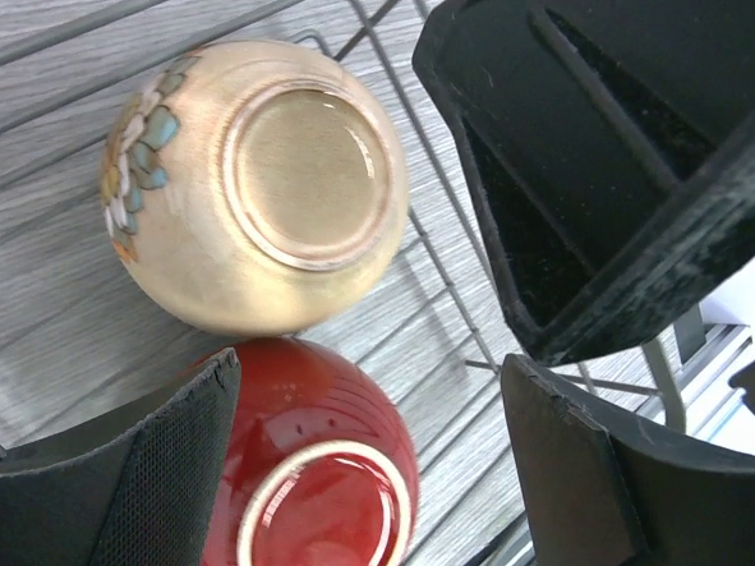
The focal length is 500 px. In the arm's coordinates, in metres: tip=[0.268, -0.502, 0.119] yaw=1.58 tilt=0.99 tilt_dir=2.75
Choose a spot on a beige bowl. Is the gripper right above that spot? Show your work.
Beige bowl: pixel (254, 174)
Spot straight below the gripper: (305, 353)
Offset right in the picture ≈ -0.030 m
Offset up in the picture ≈ 0.056 m
Picture right, in the arm's axes = (cos(yaw), sin(yaw)) = (cos(1.58), sin(1.58)) = (-0.009, 1.000)
Picture up, in the arm's axes = (-sin(yaw), cos(yaw)) = (-1.000, -0.009)
Move = offset right × picture right + offset up × picture up = -0.030 × (-0.009, 1.000) + 0.056 × (-1.000, -0.009) = (-0.056, -0.031) m
Goal = tip + move = (0.268, -0.502) + (-0.056, -0.031) = (0.212, -0.533) m
Distance to move = √((-0.056)² + (-0.031)²) = 0.064 m
Lined up (within 0.02 m)? 0.064 ≥ 0.02, so no
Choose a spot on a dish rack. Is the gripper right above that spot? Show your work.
Dish rack: pixel (76, 341)
Spot straight below the gripper: (305, 353)
Offset right in the picture ≈ -0.076 m
Offset up in the picture ≈ 0.005 m
Picture right, in the arm's axes = (cos(yaw), sin(yaw)) = (cos(1.58), sin(1.58)) = (-0.009, 1.000)
Picture up, in the arm's axes = (-sin(yaw), cos(yaw)) = (-1.000, -0.009)
Move = offset right × picture right + offset up × picture up = -0.076 × (-0.009, 1.000) + 0.005 × (-1.000, -0.009) = (-0.004, -0.076) m
Goal = tip + move = (0.268, -0.502) + (-0.004, -0.076) = (0.264, -0.578) m
Distance to move = √((-0.004)² + (-0.076)²) = 0.076 m
Lined up (within 0.02 m)? 0.076 ≥ 0.02, so no
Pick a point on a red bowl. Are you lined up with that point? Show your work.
Red bowl: pixel (317, 500)
Spot straight below the gripper: (305, 353)
Offset right in the picture ≈ -0.011 m (measured in the arm's xy plane; from this camera angle, the point appears right of the landing spot)
Offset up in the picture ≈ -0.043 m
Picture right, in the arm's axes = (cos(yaw), sin(yaw)) = (cos(1.58), sin(1.58)) = (-0.009, 1.000)
Picture up, in the arm's axes = (-sin(yaw), cos(yaw)) = (-1.000, -0.009)
Move = offset right × picture right + offset up × picture up = -0.011 × (-0.009, 1.000) + (-0.043) × (-1.000, -0.009) = (0.043, -0.011) m
Goal = tip + move = (0.268, -0.502) + (0.043, -0.011) = (0.311, -0.513) m
Distance to move = √(0.043² + (-0.011)²) = 0.044 m
Lined up (within 0.02 m)? 0.044 ≥ 0.02, so no
